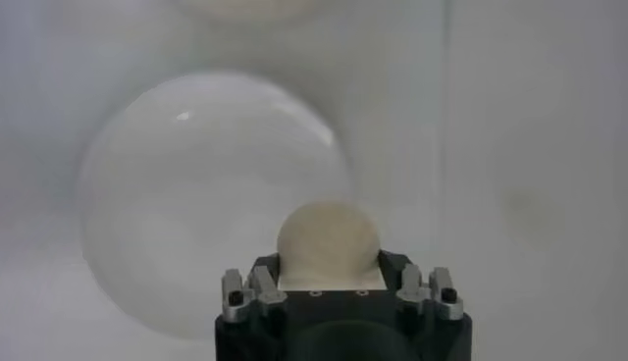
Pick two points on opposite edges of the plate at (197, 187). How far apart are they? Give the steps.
Physical size ~ 30.9 cm
Opposite edges: (102, 286), (293, 97)
Size in the image = sqrt((293 - 102)**2 + (286 - 97)**2) = 269 px
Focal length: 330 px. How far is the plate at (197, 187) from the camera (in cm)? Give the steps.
Depth = focal length * physical size / size in the image = 330 * 30.9 / 269 = 37.9 cm
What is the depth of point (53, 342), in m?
0.342
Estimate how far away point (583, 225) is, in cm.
59.1
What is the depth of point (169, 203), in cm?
37.5
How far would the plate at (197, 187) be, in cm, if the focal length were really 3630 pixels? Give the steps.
Depth = focal length * physical size / size in the image = 3630 * 30.9 / 269 = 417.0 cm
